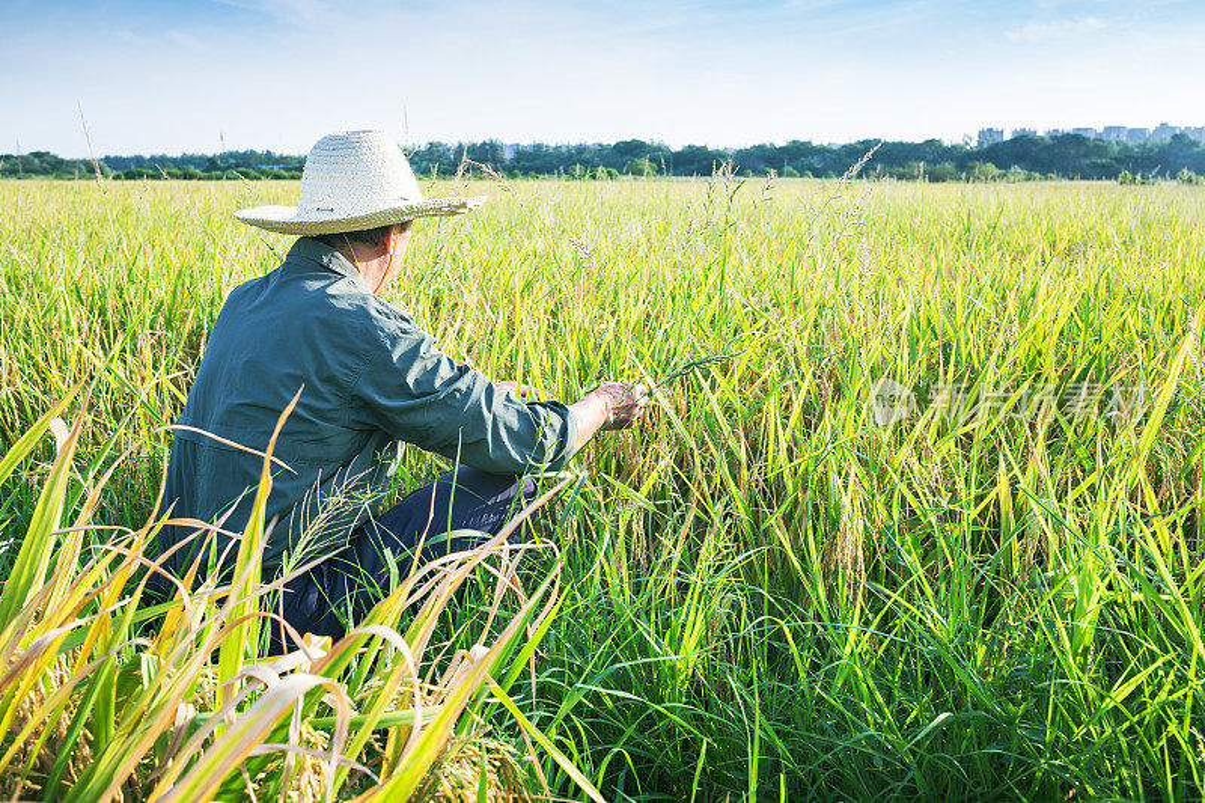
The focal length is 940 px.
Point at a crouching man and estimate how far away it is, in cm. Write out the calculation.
Position in the image: (353, 398)
Endpoints: (339, 633), (357, 131)
Apparent span = sqrt((357 - 339)^2 + (633 - 131)^2) = 502 px
Real span ≈ 76.9 cm
Distance = focal length * real span / apparent span = 940 * 76.9 / 502 = 144.0 cm
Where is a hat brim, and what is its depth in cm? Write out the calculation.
Position in the image: (353, 223)
Endpoints: (238, 220), (482, 202)
Apparent span = sqrt((482 - 238)^2 + (220 - 202)^2) = 245 px
Real span ≈ 39.0 cm
Distance = focal length * real span / apparent span = 940 * 39.0 / 245 = 149.6 cm
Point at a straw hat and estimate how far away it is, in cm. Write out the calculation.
Position in the image: (356, 189)
Endpoints: (235, 213), (482, 198)
Apparent span = sqrt((482 - 235)^2 + (213 - 198)^2) = 247 px
Real span ≈ 39.8 cm
Distance = focal length * real span / apparent span = 940 * 39.8 / 247 = 151.5 cm
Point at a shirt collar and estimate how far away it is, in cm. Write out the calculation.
Position in the image: (324, 258)
Endpoints: (292, 244), (366, 282)
Apparent span = sqrt((366 - 292)^2 + (282 - 244)^2) = 83 px
Real span ≈ 13.1 cm
Distance = focal length * real span / apparent span = 940 * 13.1 / 83 = 148.4 cm
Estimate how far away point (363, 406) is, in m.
1.441
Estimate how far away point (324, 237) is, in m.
1.513
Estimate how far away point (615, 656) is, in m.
1.257
